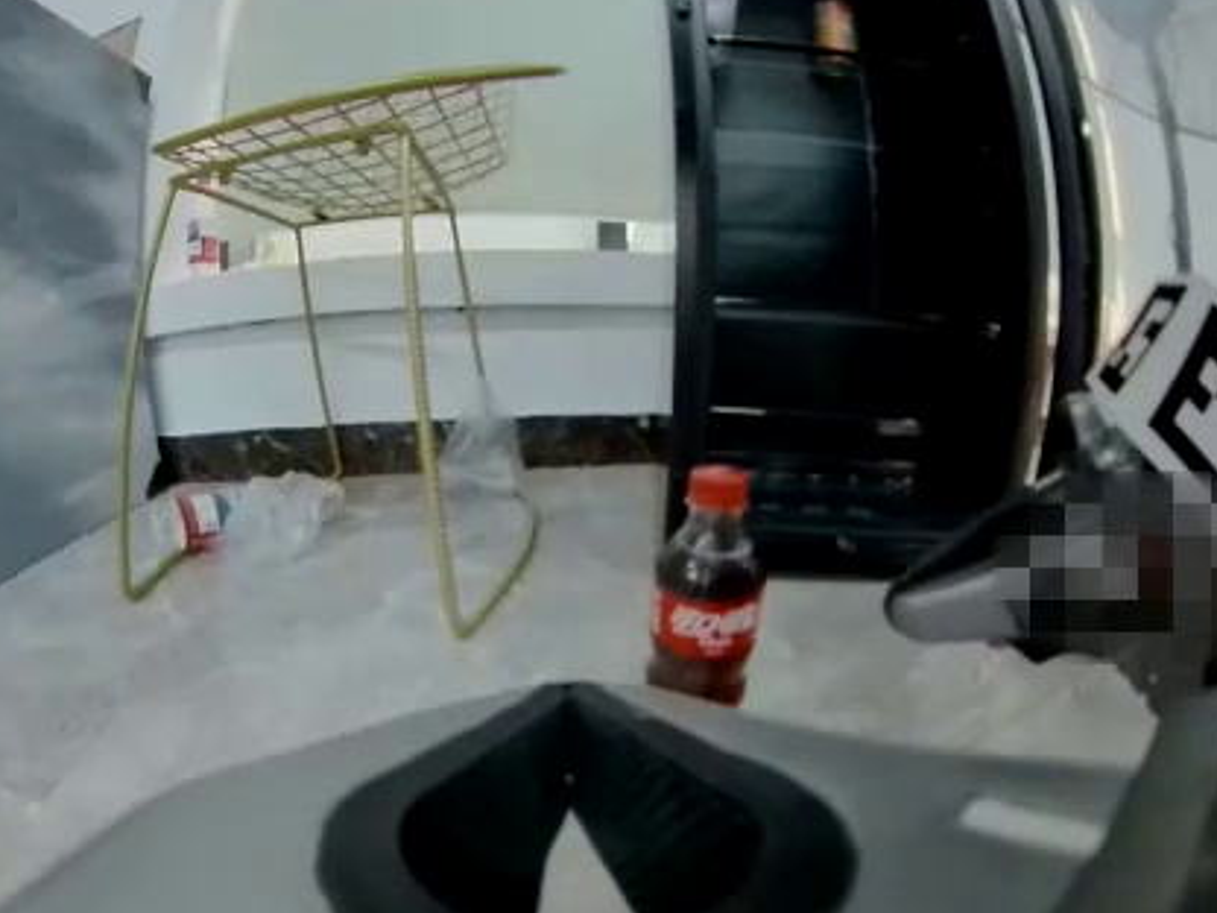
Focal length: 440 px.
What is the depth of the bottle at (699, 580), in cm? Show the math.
Actual span ≈ 5.2 cm
Edges: (657, 574), (761, 589)
Span in the image = √((761 − 657)² + (589 − 574)²) = 105 px
Depth = focal length × actual span / span in the image = 440 × 5.2 / 105 = 21.8 cm
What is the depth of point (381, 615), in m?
0.36
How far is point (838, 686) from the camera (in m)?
0.26
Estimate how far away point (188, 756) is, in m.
0.20
